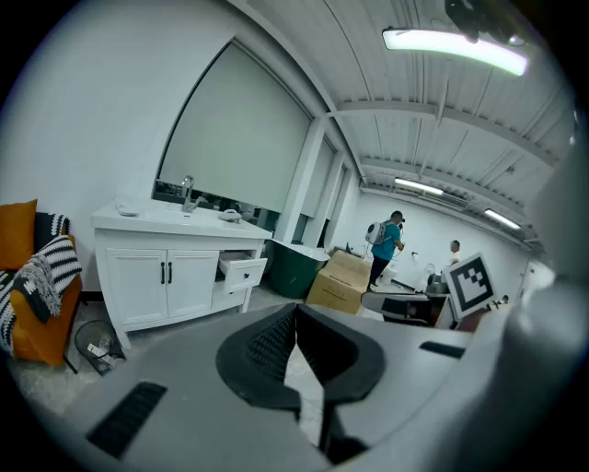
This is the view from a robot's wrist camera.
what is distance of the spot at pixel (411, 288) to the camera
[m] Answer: 3.434 meters
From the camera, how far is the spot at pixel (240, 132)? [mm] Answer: 1215 millimeters
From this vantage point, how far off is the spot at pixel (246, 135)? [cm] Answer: 127.4 centimeters
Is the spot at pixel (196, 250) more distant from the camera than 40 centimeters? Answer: yes
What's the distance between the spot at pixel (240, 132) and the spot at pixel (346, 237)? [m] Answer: 4.051 meters
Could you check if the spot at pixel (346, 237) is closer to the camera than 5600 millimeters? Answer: yes
